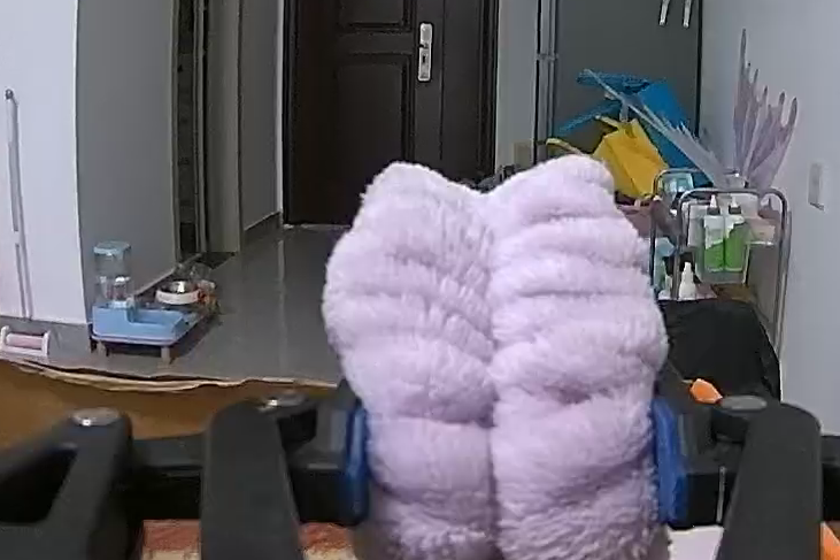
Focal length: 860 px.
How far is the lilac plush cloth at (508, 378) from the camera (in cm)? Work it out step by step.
Actual size ≈ 4.2 cm
Edge pixels: (353, 384), (655, 374)
Size in pixels = √((655 - 353)² + (384 - 374)²) = 302 px
Depth = focal length · actual size / size in pixels = 860 · 4.2 / 302 = 12.0 cm
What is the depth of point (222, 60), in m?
3.754
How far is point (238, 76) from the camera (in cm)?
384.7
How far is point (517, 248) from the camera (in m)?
0.133
